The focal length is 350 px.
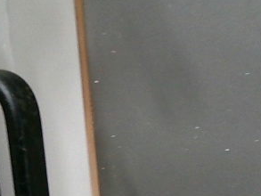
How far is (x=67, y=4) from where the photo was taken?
0.265 metres

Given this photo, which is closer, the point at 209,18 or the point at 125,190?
the point at 209,18

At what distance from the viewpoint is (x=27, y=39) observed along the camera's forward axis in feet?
0.712

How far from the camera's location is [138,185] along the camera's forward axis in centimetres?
28.9

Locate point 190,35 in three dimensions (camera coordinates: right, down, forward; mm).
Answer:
(46, -48, 266)

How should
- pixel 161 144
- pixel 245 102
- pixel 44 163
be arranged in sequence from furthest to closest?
pixel 161 144 → pixel 245 102 → pixel 44 163

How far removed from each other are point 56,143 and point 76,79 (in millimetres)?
55

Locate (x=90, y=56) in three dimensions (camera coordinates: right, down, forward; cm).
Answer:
(-3.3, -3.4, 29.6)

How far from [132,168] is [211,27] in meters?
0.130

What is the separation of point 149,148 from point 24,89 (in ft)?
0.564

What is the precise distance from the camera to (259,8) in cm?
24.7

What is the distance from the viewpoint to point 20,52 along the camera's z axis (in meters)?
0.211

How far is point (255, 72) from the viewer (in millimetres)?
251

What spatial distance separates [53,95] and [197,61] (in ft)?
0.358

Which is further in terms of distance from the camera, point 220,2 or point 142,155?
point 142,155

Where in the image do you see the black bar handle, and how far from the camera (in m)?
[26, 180], 0.119 m

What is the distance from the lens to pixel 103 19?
290mm

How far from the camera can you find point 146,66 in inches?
11.02
